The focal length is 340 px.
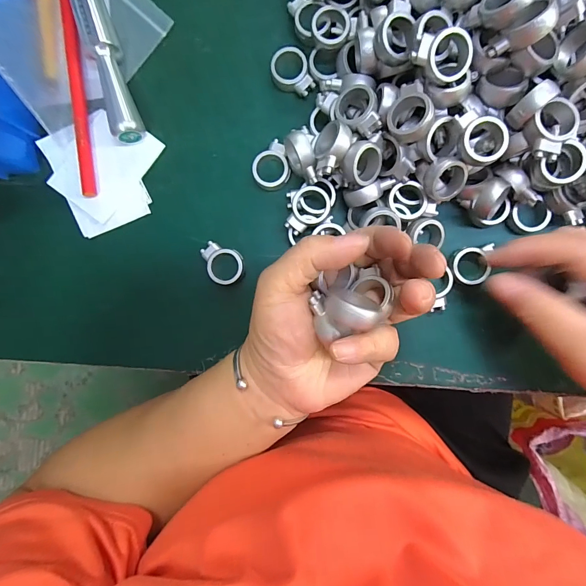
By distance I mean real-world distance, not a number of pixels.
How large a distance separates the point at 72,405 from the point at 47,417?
95 mm

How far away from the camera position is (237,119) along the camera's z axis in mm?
247

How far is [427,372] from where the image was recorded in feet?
0.786

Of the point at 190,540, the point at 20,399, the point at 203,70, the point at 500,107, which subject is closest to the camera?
the point at 190,540

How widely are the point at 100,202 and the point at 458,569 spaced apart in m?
0.311

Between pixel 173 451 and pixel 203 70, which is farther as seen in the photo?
pixel 203 70

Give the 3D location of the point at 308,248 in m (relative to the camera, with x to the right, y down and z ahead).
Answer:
(0.008, -0.021, 0.163)

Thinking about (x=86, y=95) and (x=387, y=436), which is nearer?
(x=86, y=95)

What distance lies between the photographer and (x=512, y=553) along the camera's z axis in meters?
0.165

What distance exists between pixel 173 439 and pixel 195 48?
269 mm

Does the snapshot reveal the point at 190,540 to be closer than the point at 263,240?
Yes

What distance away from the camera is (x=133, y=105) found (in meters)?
0.241

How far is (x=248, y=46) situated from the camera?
0.811 feet

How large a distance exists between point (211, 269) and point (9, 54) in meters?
0.183

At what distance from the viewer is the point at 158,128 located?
0.826 feet

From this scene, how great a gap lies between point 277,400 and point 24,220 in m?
0.237

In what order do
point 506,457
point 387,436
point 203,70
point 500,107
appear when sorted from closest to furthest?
point 500,107, point 203,70, point 387,436, point 506,457

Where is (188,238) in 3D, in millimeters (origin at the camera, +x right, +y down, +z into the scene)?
(-77, -40, 253)

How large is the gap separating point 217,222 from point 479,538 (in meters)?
0.246

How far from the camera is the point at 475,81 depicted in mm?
200

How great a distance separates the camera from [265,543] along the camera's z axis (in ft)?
0.479

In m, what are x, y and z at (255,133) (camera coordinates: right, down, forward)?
(-0.027, -0.116, 0.248)

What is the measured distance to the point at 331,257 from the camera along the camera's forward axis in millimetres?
160
